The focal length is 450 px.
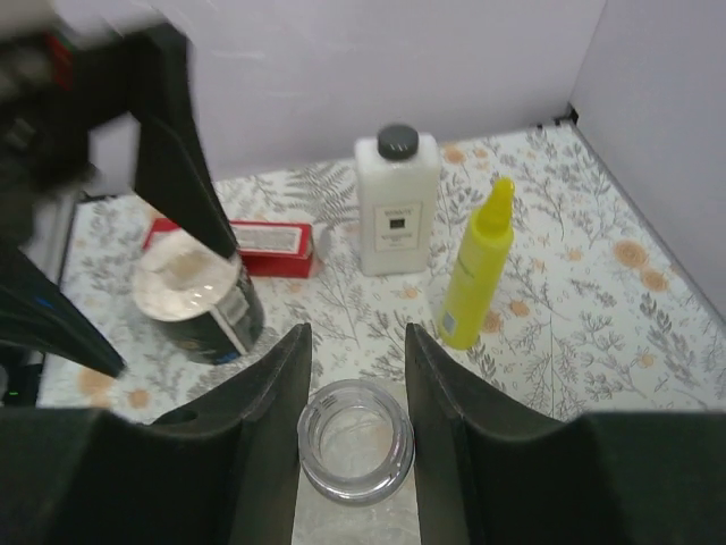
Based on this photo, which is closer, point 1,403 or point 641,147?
point 1,403

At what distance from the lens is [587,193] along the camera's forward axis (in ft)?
1.906

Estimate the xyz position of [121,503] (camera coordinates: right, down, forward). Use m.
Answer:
(-0.021, 0.020, 0.039)

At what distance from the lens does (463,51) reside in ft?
1.915

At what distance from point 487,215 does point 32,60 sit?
0.266 metres

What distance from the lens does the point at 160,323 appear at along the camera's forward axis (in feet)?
1.241

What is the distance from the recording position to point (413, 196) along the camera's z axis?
40.8 centimetres

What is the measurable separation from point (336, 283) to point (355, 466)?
39.3 centimetres

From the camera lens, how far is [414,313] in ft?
1.594

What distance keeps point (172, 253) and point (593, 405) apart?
42.2 centimetres

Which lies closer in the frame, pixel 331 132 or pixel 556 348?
pixel 556 348

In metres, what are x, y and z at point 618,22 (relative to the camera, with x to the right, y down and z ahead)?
(0.325, -0.324, 0.560)

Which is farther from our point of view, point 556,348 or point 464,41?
point 464,41

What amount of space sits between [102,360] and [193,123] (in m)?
0.128

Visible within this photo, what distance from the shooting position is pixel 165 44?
203mm

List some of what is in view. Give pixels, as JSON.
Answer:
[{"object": "clear uncapped plastic bottle", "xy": [355, 441]}]

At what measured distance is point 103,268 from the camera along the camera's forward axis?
20.92 inches

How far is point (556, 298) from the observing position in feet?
1.618
